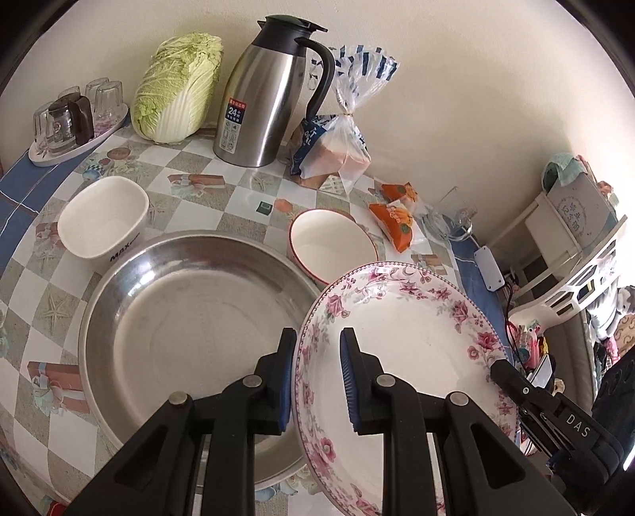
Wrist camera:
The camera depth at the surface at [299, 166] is 38 centimeters.
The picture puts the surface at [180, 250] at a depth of 21 centimeters.
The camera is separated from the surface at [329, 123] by 33 centimeters.
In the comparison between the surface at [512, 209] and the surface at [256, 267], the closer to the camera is the surface at [256, 267].
